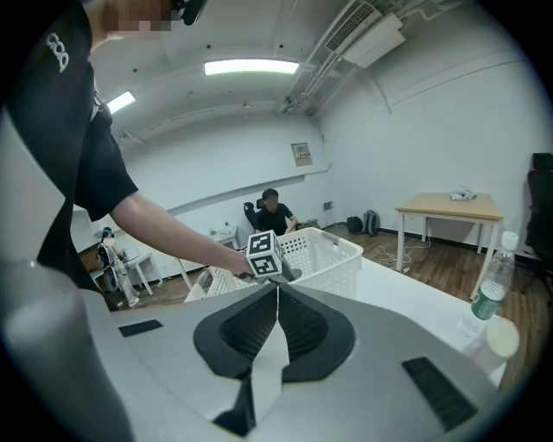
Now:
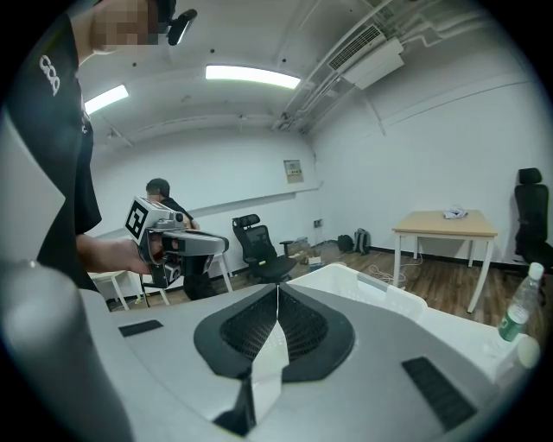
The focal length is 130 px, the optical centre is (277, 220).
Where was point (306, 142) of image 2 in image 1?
[313, 124]
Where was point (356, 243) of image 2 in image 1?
[365, 224]
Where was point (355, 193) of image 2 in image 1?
[364, 174]
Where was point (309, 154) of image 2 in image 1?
[317, 136]
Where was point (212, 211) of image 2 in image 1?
[224, 197]
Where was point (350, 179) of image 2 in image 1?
[358, 160]
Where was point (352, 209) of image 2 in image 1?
[361, 190]
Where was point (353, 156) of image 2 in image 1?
[361, 136]
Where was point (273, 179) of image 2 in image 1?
[281, 163]
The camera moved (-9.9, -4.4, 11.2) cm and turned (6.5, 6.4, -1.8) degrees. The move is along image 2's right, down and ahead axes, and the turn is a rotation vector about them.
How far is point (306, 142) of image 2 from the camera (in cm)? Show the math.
Match in image 1: (313, 124)
Lens distortion: too large to triangulate
Depth by eye ≈ 307.3 cm
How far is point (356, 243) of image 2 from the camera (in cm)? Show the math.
Match in image 1: (365, 224)
Lens distortion: too large to triangulate
Depth by eye ≈ 235.4 cm
